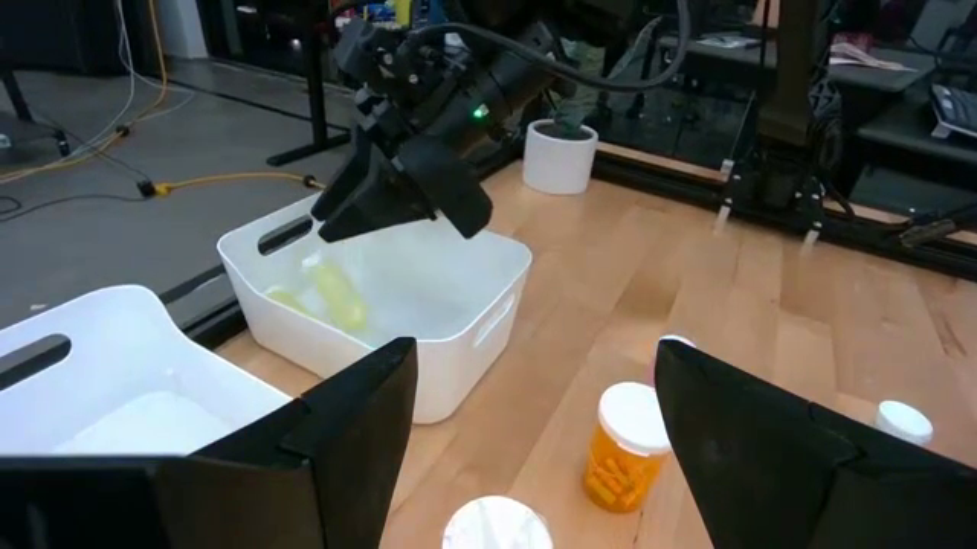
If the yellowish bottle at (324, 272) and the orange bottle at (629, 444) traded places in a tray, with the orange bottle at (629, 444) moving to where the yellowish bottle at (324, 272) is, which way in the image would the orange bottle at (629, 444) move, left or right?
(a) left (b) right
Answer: a
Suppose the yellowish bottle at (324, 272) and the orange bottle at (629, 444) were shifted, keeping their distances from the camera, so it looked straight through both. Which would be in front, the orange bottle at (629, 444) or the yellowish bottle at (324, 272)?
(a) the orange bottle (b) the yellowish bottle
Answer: a
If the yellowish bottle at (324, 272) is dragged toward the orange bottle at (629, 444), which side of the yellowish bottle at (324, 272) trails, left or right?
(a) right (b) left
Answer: b
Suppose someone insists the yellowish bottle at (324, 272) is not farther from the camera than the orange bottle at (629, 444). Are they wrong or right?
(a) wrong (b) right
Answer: a
